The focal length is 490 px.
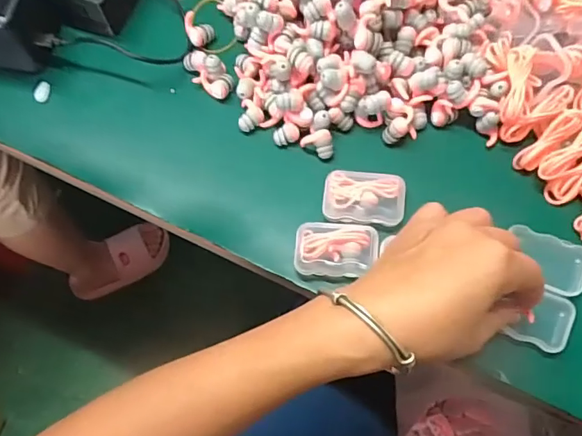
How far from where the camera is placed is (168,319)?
123.3 cm

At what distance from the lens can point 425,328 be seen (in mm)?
232

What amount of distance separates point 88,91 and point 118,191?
9.3cm

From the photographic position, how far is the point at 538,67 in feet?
1.20

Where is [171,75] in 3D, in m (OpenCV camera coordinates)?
(-0.091, -0.104, 0.400)

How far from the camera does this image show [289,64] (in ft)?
1.19

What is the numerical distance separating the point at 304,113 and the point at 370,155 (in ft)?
0.19

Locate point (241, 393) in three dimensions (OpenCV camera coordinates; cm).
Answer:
(-2.4, 8.8, 23.2)

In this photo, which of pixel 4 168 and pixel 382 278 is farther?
pixel 4 168

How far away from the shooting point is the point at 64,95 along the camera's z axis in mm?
403

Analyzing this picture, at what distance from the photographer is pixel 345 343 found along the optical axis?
0.757ft

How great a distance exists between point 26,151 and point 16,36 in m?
0.08

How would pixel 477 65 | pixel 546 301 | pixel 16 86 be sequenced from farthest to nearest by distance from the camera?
pixel 16 86 > pixel 477 65 > pixel 546 301

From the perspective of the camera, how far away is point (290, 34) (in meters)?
0.38

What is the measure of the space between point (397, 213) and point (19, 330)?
3.227ft

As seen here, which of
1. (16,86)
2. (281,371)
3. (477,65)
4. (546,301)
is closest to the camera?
(281,371)

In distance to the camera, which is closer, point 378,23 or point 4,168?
point 378,23

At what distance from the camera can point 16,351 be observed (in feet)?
3.35

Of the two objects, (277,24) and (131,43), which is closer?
(277,24)

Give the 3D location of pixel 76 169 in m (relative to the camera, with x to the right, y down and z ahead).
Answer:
(-0.159, -0.032, 0.377)

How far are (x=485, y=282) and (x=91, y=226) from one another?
0.82 m

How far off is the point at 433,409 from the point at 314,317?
0.78 metres

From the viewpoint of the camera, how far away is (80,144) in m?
0.39
